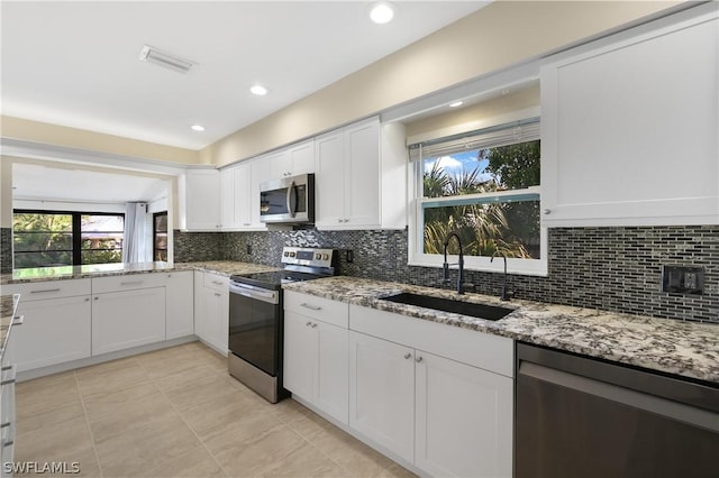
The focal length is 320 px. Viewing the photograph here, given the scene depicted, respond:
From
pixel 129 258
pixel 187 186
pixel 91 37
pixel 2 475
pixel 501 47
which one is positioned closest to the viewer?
pixel 2 475

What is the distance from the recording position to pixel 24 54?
2.15 meters

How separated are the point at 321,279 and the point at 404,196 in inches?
37.5

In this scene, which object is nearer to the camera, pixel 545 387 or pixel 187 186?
pixel 545 387

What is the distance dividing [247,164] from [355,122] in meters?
1.76

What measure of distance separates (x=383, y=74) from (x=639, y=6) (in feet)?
4.47

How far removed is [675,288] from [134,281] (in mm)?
4218

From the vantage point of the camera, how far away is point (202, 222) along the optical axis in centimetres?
412

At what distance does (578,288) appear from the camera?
1.68 metres

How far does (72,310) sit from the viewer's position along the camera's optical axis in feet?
9.85

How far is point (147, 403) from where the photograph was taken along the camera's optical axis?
245 centimetres

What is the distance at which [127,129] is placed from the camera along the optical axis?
3.64m

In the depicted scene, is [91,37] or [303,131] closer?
[91,37]

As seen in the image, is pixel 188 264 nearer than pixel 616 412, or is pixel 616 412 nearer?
pixel 616 412

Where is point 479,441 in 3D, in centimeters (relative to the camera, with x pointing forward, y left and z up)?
(142, -53, -89)

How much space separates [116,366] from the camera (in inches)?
123

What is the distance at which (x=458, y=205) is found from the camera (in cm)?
229

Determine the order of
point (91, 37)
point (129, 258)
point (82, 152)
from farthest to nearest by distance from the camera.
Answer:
point (129, 258)
point (82, 152)
point (91, 37)

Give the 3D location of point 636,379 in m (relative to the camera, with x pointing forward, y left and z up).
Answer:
(1.05, -0.91, -0.46)

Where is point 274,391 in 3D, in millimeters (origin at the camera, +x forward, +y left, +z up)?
(2426, 640, -1149)

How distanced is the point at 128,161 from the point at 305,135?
94.3 inches

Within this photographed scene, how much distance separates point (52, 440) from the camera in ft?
6.58

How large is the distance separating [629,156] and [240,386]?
9.81 ft
